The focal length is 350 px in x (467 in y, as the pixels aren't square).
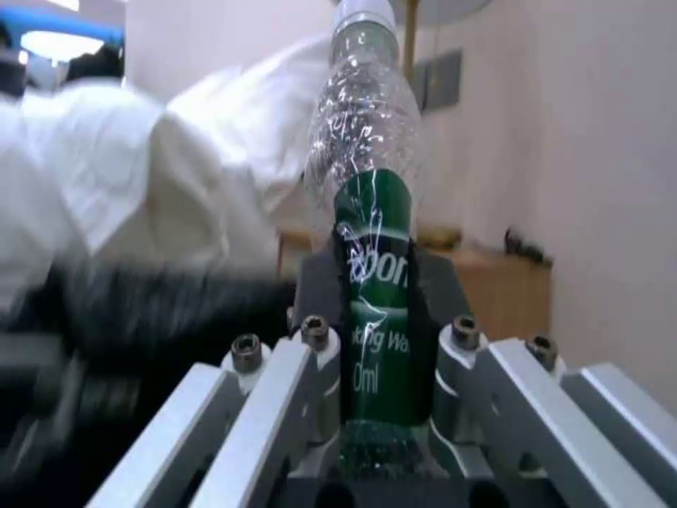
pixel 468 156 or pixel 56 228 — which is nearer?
pixel 56 228

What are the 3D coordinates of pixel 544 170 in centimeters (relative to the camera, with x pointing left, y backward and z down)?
(-38.6, -64.4, -12.1)

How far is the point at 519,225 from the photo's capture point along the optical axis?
676 millimetres

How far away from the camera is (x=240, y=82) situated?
0.88m

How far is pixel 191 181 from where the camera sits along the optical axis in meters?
0.53

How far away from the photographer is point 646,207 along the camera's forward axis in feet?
1.74

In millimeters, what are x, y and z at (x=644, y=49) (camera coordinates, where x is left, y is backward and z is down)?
(-475, -534, -242)

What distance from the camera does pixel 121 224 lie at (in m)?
0.50

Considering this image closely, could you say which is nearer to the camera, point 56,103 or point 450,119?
point 56,103

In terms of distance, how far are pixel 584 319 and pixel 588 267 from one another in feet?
0.22

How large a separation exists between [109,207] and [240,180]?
231 millimetres

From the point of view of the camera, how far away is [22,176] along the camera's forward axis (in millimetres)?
454

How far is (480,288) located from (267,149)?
496 mm

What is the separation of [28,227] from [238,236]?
11.55 inches

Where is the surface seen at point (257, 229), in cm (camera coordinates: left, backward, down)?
(17.1, -71.6, -4.1)

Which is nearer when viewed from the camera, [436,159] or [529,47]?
[529,47]

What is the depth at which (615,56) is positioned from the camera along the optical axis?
1.841 feet

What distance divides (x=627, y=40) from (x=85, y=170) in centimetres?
83.3

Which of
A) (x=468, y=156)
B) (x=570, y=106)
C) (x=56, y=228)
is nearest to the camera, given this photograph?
(x=56, y=228)

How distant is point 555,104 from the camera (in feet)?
2.06

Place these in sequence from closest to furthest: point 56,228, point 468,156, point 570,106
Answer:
point 56,228 < point 570,106 < point 468,156

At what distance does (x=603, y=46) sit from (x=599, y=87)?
0.164 feet

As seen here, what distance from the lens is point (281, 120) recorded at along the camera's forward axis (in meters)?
0.79
